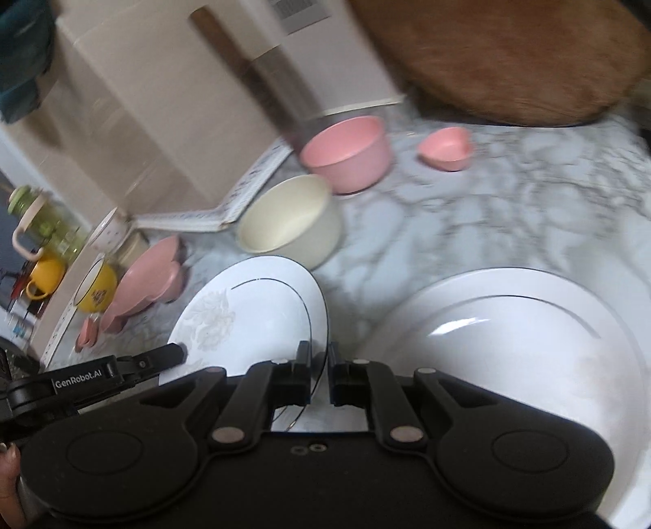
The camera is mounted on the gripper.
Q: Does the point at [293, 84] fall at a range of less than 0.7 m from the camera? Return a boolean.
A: true
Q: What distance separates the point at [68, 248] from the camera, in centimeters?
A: approx. 56.5 cm
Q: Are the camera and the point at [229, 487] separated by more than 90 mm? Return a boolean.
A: false
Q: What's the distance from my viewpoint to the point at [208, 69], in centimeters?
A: approx. 29.7 cm
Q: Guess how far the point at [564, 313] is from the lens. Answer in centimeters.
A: approx. 14.9 cm
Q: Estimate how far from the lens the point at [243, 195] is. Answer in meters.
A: approx. 0.375 m
